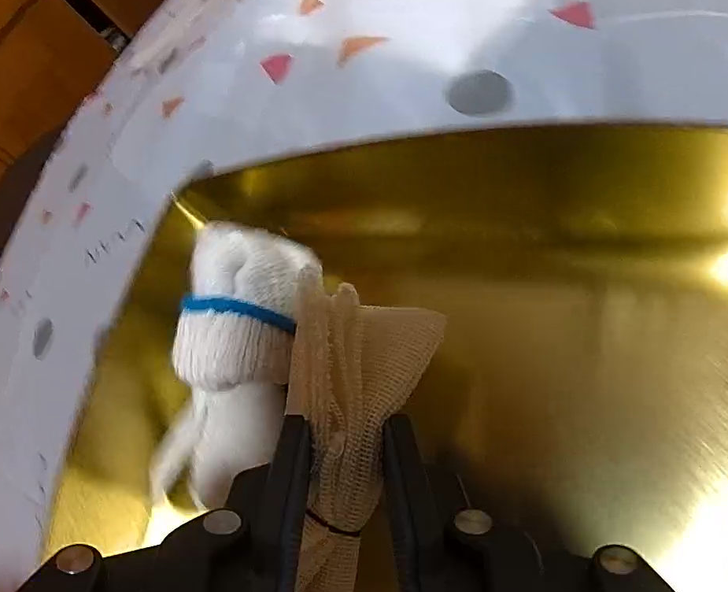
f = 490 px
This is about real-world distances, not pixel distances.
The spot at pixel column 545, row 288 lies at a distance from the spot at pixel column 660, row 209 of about 5.0 centimetres.
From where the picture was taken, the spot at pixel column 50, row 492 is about 23.8 centimetres away.
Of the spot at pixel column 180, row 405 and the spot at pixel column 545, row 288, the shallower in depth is the spot at pixel column 545, row 288.
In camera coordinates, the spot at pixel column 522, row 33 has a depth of 22.0 centimetres.
